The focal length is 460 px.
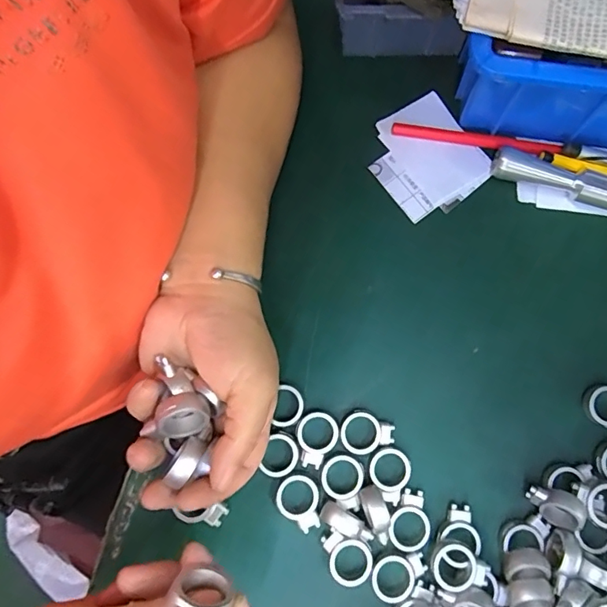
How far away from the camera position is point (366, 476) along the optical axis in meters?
0.286

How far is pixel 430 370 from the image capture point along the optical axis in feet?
1.003

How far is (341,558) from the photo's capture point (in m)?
0.281

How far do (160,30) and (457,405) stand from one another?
0.875ft

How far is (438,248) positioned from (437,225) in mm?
17

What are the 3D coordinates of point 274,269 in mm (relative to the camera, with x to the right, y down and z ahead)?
(-17, -24, 314)

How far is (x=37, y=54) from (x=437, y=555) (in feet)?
1.002

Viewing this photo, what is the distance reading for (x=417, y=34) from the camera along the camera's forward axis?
0.301 m

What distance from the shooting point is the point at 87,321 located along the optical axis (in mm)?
252

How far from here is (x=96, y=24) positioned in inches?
6.56

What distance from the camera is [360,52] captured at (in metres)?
0.329

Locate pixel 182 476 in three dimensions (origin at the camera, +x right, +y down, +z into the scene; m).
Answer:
(-0.059, 0.088, 0.252)

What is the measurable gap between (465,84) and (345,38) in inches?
3.60

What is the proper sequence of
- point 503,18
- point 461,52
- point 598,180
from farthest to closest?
point 461,52 > point 598,180 > point 503,18

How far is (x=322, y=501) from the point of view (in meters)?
0.289

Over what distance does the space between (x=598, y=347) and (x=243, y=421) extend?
24.1cm

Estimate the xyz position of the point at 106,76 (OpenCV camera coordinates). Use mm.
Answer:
(-72, -86, 180)

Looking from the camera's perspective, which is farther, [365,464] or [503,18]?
[365,464]

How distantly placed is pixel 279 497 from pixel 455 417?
0.123 metres

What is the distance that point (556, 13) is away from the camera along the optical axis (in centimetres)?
22.6

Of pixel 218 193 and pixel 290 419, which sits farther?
pixel 290 419

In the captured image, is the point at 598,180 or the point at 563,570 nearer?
the point at 563,570

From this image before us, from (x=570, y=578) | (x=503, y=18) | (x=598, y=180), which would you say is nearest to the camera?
(x=503, y=18)
